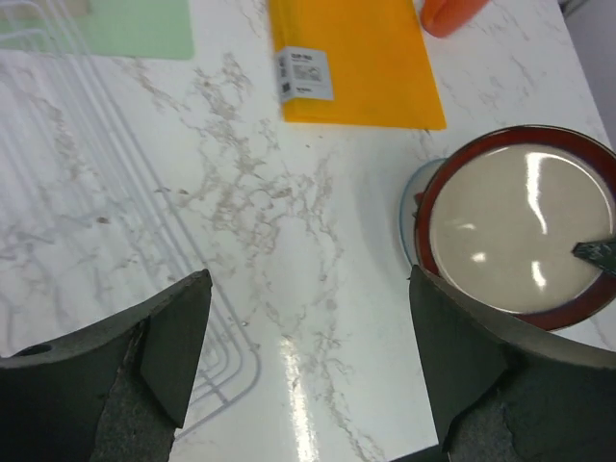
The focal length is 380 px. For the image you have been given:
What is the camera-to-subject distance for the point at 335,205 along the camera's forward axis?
444 millimetres

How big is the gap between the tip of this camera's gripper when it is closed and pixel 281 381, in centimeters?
25.8

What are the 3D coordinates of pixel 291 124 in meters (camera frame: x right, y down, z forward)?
(-0.027, -0.129, 0.453)

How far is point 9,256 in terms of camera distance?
1.055ft

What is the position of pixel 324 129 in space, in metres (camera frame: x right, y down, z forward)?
(0.014, -0.128, 0.467)

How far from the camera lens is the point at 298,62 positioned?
45.5cm

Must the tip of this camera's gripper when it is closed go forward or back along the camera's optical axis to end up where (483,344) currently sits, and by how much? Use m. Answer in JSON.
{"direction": "back", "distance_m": 0.066}

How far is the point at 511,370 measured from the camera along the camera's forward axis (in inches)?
2.81

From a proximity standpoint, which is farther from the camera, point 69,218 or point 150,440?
point 69,218

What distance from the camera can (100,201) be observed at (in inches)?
14.09

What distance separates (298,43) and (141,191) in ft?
0.880

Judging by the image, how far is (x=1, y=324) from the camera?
1.008 feet

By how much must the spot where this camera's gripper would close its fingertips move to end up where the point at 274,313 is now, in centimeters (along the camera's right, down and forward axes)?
(-3.8, 6.4, 23.7)

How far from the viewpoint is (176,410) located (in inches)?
4.36

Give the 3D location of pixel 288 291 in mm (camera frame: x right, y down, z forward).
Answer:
(-26, 62, 398)

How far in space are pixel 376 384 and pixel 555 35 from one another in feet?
2.386

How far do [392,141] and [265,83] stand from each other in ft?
0.586

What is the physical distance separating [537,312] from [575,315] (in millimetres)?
31

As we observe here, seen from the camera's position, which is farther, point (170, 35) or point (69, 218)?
point (170, 35)

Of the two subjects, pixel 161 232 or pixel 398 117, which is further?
pixel 398 117

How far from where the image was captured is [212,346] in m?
0.358

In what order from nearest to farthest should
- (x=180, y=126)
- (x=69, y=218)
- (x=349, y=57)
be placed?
(x=69, y=218) → (x=180, y=126) → (x=349, y=57)

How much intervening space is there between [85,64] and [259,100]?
0.602 ft

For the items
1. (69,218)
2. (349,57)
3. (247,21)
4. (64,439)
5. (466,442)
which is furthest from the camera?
(349,57)

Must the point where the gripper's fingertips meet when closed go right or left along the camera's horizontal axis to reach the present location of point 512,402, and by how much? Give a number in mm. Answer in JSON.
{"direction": "right", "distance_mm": 39}

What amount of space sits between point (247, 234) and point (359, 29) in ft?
1.117

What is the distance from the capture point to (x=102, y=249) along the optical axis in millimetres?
348
